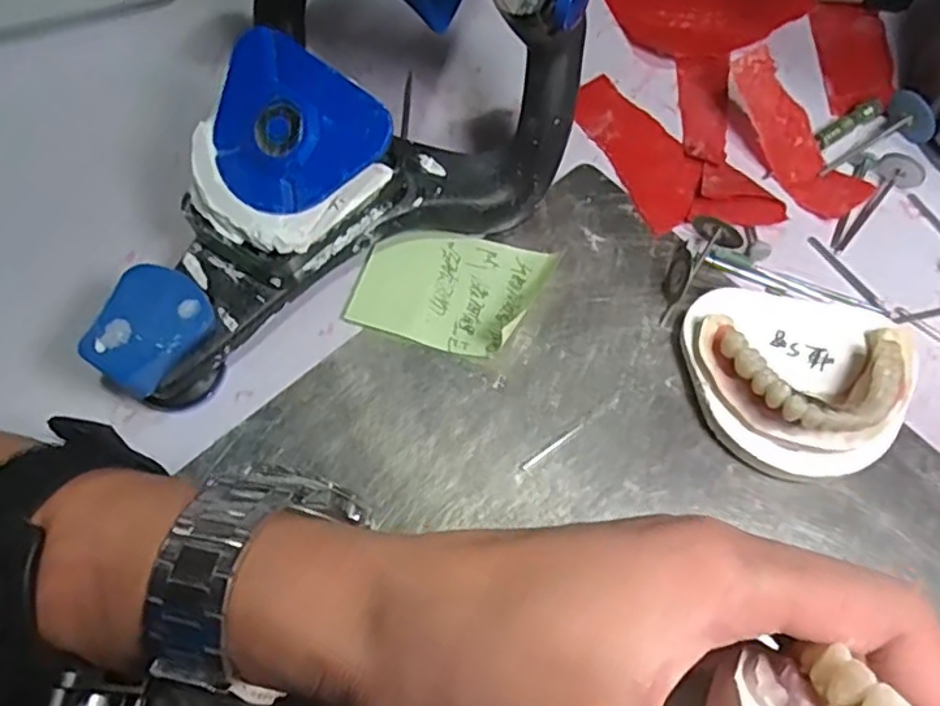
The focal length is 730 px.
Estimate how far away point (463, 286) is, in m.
0.281
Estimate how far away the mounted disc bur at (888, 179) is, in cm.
29.2
